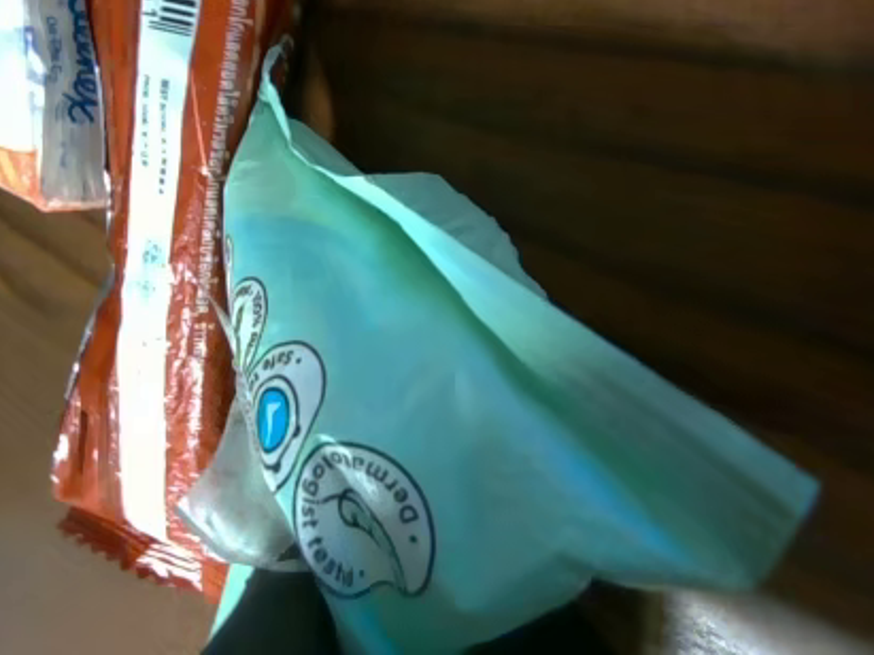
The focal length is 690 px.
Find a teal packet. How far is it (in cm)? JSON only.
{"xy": [464, 464], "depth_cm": 6.6}
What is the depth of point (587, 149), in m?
0.087
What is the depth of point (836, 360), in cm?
7.4
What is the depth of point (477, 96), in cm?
9.5
